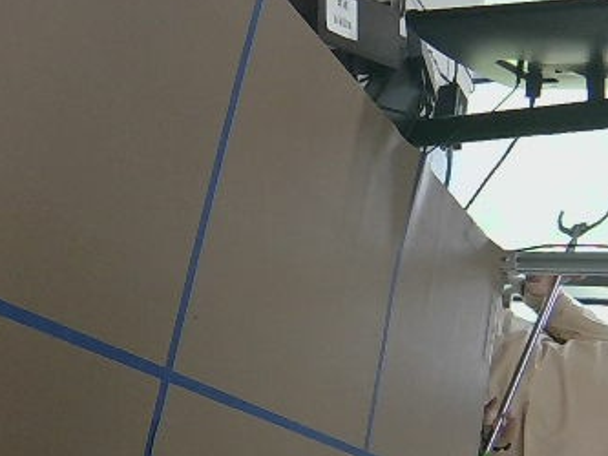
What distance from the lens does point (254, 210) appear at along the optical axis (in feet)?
2.662

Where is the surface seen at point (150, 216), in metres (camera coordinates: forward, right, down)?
(0.678, -0.124, -0.010)

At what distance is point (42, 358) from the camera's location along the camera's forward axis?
0.577m

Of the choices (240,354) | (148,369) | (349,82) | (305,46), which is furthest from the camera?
(349,82)

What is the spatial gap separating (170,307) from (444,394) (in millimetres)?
645

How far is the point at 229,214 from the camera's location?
30.52 inches

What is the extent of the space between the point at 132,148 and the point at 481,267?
0.822 metres

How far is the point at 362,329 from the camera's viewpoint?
1013 millimetres

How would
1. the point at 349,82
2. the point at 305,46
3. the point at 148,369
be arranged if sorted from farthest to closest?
1. the point at 349,82
2. the point at 305,46
3. the point at 148,369

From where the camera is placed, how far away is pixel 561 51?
43.80 inches

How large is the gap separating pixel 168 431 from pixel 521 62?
0.725 meters

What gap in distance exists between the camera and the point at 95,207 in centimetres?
62.4

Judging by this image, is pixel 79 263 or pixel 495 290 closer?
pixel 79 263

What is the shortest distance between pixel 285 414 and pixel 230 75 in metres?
0.344

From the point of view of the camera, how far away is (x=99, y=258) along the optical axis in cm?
62.8

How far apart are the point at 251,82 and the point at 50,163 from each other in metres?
0.271

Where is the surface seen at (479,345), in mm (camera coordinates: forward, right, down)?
(1359, 270, 184)

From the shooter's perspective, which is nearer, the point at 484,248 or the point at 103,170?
the point at 103,170

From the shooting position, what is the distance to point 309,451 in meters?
0.903

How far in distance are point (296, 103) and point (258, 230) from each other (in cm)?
14.8

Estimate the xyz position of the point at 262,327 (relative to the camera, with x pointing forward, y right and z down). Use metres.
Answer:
(0.824, -0.041, 0.097)

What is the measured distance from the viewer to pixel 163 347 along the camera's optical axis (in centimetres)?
69.2

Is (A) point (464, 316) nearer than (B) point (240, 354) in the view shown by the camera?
No
